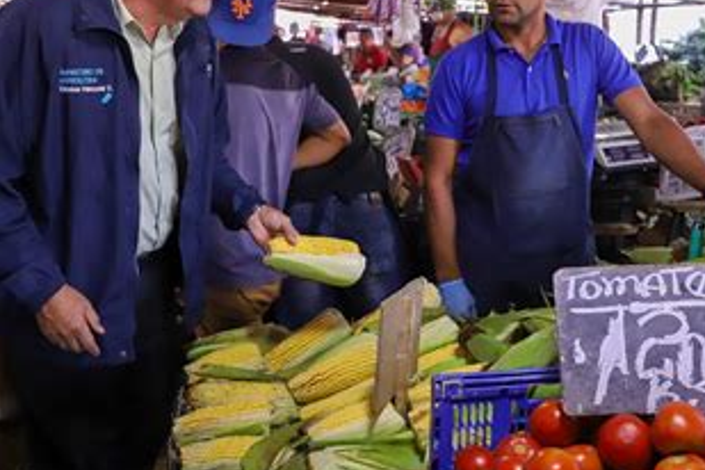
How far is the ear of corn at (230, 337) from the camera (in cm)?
263.9
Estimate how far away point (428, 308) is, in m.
2.564
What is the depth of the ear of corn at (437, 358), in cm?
225.2
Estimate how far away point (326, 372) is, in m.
2.227
